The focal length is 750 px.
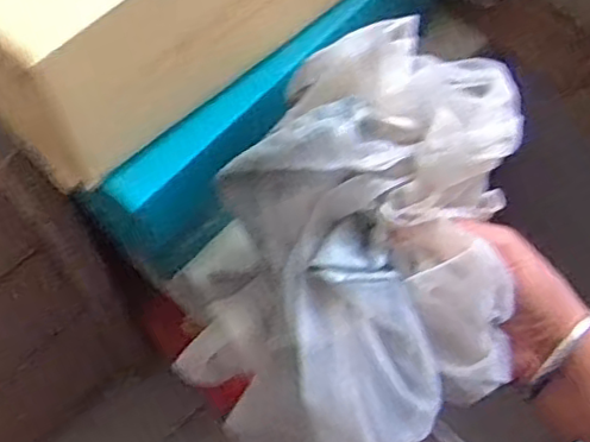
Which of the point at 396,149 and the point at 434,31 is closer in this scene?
the point at 396,149

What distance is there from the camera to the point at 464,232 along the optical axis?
0.380 metres

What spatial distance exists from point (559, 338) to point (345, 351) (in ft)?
0.405

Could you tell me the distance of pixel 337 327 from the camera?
14.61 inches

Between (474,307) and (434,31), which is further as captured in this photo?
(434,31)

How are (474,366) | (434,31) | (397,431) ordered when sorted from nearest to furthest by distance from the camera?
(397,431) < (474,366) < (434,31)

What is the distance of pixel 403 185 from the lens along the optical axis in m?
0.392

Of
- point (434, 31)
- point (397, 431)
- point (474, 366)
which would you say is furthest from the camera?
point (434, 31)

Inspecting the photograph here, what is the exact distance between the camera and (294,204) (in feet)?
1.319

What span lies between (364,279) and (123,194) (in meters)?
0.152

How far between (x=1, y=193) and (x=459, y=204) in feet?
0.989

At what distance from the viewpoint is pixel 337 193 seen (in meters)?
0.396

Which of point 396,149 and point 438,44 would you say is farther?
point 438,44

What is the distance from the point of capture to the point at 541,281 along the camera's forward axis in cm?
39.9

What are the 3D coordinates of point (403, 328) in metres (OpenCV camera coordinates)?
(0.054, 0.053, 0.371)

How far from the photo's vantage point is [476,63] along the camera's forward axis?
40.8 cm

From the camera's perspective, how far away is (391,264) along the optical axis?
0.396 metres

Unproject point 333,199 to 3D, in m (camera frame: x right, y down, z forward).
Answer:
(0.020, -0.012, 0.397)

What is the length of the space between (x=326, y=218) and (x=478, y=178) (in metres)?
0.083

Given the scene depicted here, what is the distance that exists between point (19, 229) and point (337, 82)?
0.874ft

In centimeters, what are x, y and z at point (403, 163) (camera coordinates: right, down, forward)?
(5.7, -3.0, 39.2)

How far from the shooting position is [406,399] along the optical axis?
35.4 cm

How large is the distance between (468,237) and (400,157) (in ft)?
0.176
